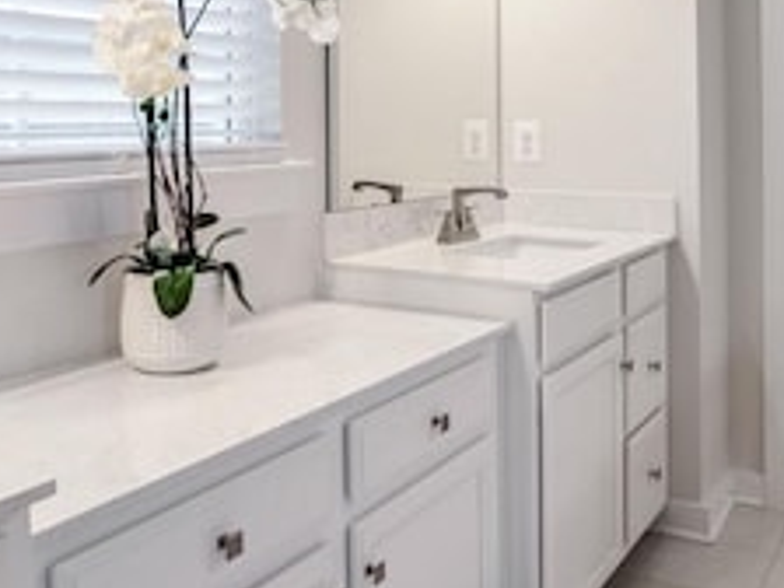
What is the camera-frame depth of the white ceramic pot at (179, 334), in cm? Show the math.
Opposite edges: (118, 322), (229, 322)
True span across the line of sight ≈ 17.2 cm
Span in pixels = 229 − 118 = 111 px
Focal length ≈ 980 px
Distance from the camera = focal length × true span ÷ span in pixels = 980 × 17.2 ÷ 111 = 151.9 cm
